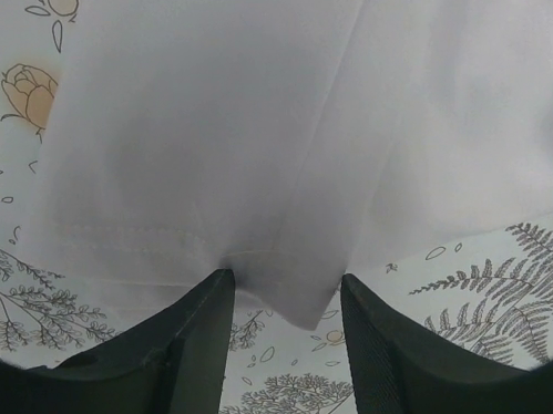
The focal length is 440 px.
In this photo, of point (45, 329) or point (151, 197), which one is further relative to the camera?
point (45, 329)

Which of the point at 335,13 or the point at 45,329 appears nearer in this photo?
the point at 335,13

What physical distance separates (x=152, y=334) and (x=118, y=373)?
28mm

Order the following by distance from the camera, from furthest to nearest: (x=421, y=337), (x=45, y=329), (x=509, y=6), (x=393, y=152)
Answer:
1. (x=45, y=329)
2. (x=393, y=152)
3. (x=509, y=6)
4. (x=421, y=337)

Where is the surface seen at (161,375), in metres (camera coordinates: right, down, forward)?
(-0.019, 0.028, 0.072)

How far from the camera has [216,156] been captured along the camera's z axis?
140mm

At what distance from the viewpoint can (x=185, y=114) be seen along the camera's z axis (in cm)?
13.2

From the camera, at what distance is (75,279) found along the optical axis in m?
0.166

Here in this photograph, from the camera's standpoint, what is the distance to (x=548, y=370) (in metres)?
0.036

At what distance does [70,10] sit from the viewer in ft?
0.391

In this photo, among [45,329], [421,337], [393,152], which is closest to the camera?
[421,337]

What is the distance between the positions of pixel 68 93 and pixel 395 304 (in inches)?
5.76

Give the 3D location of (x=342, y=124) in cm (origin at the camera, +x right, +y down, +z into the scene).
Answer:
(2.1, -2.5, 13.5)

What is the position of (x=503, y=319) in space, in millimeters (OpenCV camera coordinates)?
(105, 52, 194)

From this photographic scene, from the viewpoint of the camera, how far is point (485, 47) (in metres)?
0.123

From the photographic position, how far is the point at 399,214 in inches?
5.92

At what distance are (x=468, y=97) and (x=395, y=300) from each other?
0.297 ft

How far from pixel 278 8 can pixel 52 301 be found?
0.454ft

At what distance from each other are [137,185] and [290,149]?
0.051m

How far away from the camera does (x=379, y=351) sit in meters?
0.087

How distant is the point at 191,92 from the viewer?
129 mm

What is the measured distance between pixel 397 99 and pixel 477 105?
0.025m

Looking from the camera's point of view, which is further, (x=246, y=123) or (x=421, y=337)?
(x=246, y=123)
